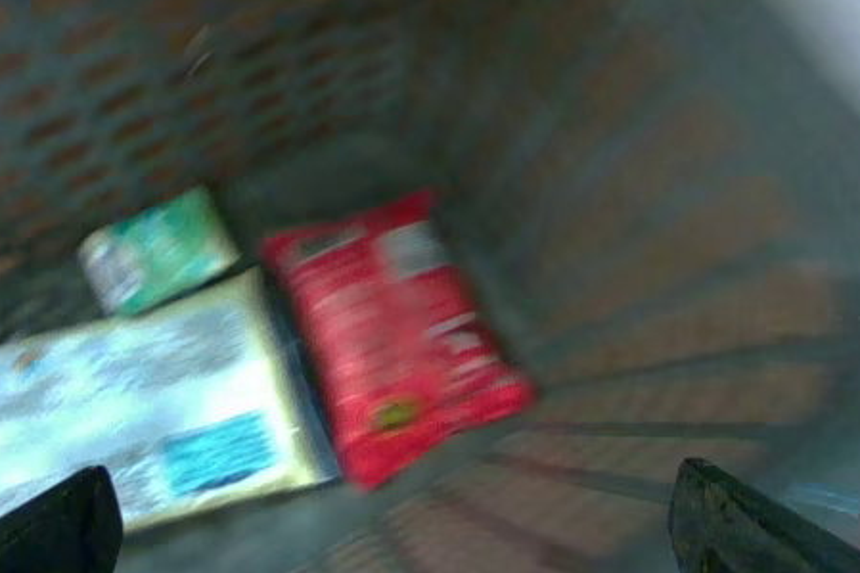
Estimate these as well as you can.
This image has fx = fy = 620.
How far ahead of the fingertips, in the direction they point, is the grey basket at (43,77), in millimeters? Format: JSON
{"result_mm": 205}
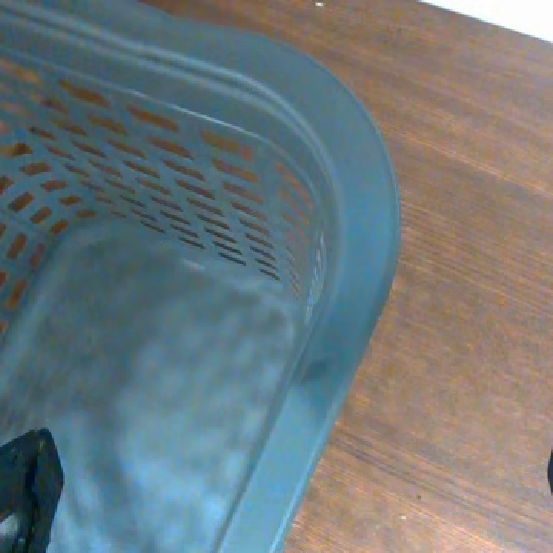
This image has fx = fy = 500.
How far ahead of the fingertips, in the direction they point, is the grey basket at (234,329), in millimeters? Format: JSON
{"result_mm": 273}
